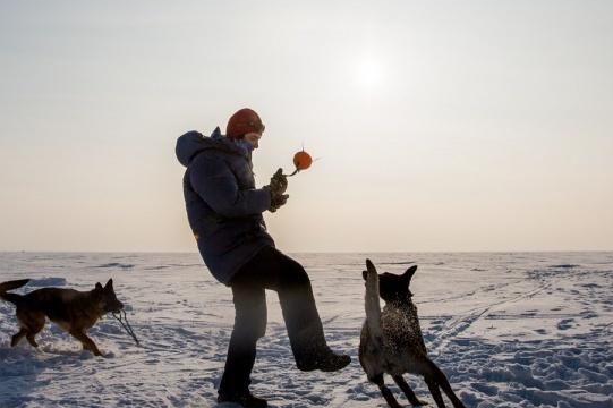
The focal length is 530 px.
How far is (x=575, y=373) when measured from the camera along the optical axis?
5.42m

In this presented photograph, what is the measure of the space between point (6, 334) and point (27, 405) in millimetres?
4096

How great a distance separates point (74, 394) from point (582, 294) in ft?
45.7

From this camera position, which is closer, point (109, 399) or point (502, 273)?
point (109, 399)

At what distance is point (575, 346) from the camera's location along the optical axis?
6.86 metres

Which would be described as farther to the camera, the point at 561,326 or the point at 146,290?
the point at 146,290

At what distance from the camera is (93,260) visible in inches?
1689

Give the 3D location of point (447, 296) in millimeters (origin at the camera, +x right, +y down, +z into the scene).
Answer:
(3637, 2463, 14660)

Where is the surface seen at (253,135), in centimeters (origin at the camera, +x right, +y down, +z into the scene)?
(-49, -59, 449)

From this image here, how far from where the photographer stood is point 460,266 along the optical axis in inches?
1254

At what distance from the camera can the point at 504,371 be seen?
5.40m

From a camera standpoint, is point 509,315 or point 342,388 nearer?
point 342,388

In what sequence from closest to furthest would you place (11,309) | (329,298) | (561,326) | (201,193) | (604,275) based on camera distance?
(201,193) < (561,326) < (11,309) < (329,298) < (604,275)

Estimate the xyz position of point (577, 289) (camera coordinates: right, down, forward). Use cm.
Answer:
(778, 249, 1638)

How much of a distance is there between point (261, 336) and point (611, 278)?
68.1 feet

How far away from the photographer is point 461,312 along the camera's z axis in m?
11.1

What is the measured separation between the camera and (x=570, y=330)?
8.32 metres

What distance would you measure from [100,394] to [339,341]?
154 inches

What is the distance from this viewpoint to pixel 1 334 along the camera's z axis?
24.9ft

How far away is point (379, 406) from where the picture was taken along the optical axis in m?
4.29

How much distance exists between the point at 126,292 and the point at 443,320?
9655 mm

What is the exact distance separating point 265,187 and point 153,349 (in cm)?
374

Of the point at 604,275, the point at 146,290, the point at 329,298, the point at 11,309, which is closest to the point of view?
the point at 11,309
